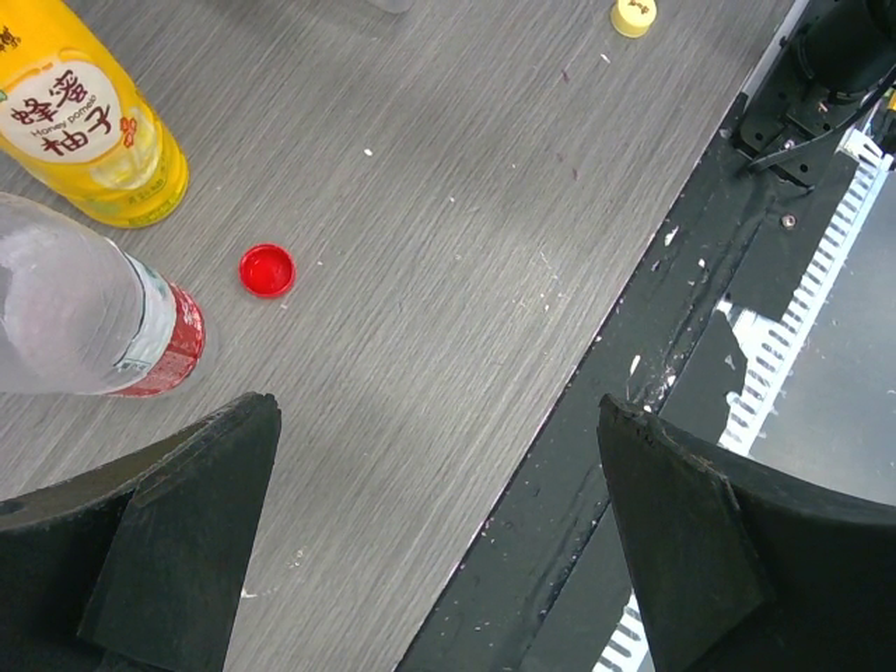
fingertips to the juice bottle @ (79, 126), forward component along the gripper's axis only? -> Roughly 0.135 m.
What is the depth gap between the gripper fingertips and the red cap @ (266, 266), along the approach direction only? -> Roughly 0.165 m.
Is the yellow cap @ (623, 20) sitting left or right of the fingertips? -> Right.
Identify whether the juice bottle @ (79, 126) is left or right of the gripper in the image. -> Left.
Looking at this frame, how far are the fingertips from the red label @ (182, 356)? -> Roughly 0.163 m.
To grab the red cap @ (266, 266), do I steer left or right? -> Left.
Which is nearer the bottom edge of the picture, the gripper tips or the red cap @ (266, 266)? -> The gripper tips.
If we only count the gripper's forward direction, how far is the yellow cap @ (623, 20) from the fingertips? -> Roughly 0.338 m.
